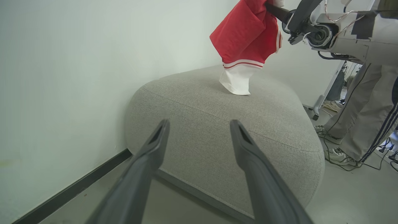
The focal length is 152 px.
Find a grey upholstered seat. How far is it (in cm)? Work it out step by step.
Pixel: (218, 131)
Edges: (140, 87), (320, 183)
Size in the image = √((320 − 140)² + (183 − 87)²) = 204 px
Actual size ≈ 51.6 cm
Depth = focal length × actual size ÷ size in the image = 152 × 51.6 ÷ 204 = 38.4 cm
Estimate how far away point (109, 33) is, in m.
0.36
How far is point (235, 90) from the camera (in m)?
0.45
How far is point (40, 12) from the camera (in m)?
0.23
